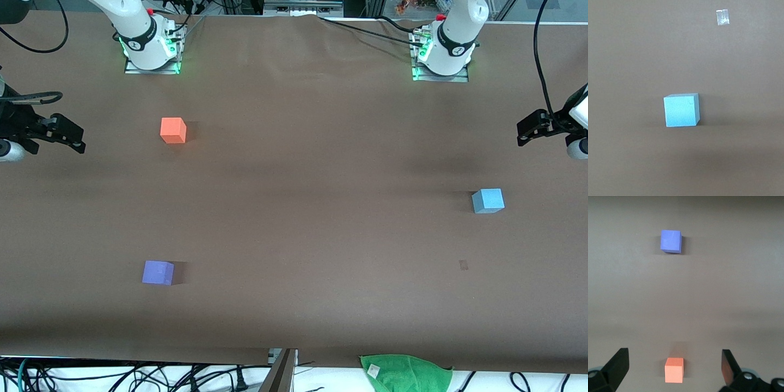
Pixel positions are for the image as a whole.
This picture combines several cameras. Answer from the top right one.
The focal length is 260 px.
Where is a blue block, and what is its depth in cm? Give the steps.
Pixel: (681, 110)
Edge pixels: (681, 93), (682, 126)
Size in pixels = sqrt((682 - 681)**2 + (126 - 93)**2) = 33 px
True size ~ 6.7 cm
Depth = focal length * true size / size in pixels = 260 * 6.7 / 33 = 52.8 cm
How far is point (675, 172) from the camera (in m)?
0.609
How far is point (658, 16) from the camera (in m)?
0.544
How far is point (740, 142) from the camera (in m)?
0.588
